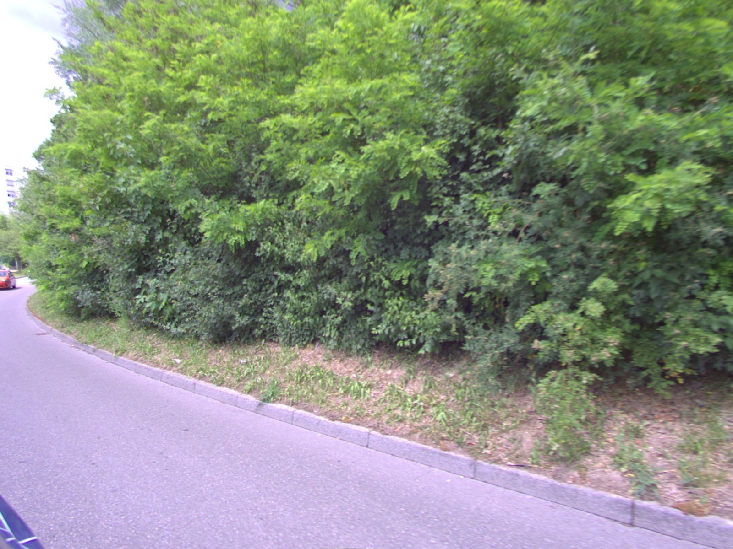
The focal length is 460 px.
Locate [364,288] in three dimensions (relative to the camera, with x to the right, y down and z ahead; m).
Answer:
(-0.02, 0.16, 5.23)

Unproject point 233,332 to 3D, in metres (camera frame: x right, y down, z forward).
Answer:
(-2.03, 0.87, 6.90)

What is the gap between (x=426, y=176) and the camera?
4072 millimetres

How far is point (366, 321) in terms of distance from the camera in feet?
17.2

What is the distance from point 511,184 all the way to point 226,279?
4040 millimetres

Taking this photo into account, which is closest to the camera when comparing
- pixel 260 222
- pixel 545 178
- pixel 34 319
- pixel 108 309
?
pixel 545 178

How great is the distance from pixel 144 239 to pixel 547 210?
616 cm

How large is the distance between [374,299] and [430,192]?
1.37m

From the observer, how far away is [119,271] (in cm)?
860

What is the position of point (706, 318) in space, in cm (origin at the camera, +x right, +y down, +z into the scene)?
(216, 27, 297)

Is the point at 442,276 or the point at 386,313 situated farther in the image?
the point at 386,313

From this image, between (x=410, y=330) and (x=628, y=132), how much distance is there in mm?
2544

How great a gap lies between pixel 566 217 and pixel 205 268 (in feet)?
17.1

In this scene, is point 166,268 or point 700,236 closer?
point 700,236

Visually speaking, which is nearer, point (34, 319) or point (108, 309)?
point (108, 309)

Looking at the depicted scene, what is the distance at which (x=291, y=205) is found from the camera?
6.06 metres

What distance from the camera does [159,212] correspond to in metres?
7.46

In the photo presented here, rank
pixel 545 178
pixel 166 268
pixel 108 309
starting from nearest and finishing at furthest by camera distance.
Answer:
pixel 545 178
pixel 166 268
pixel 108 309

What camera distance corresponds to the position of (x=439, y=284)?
454 cm

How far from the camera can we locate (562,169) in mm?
3380

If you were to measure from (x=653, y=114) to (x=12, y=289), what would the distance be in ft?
140

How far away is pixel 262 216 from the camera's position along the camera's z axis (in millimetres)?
5765

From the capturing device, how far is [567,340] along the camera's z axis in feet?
12.6
